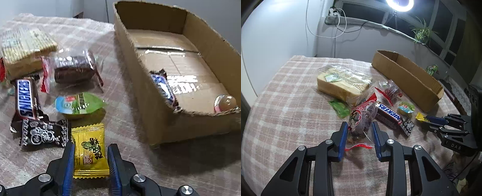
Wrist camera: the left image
Prompt: Work out which of the bagged loaf near x=26, y=49 and the yellow candy packet near x=90, y=148 is closer to the camera.
Response: Closer: the yellow candy packet

Prompt: how far away is the black packet near x=43, y=137 from the camera in this shot
Response: About 128 mm.

Prompt: the spot at x=127, y=82 further than 100 mm from cam
Reply YES or NO.
Response: YES

Prompt: Am I right that the spot at x=13, y=5 is closer to the camera than the green-lidded jelly cup near x=80, y=105, or not? Reply YES or NO.
Response: NO

Prompt: I'd like to know which is nearer the camera: the spot at x=117, y=28 or the spot at x=120, y=23.
Response: It looks like the spot at x=120, y=23 is nearer.

Prompt: I'd like the distance from the camera to the small round sweet near x=224, y=103.
Response: That's 174 mm.

Prompt: At what distance from the camera does the spot at x=109, y=68 appear?
Response: Estimated at 218 mm.

Prompt: In this picture, how far from the camera is the spot at x=60, y=68?
Response: Roughly 167 mm.

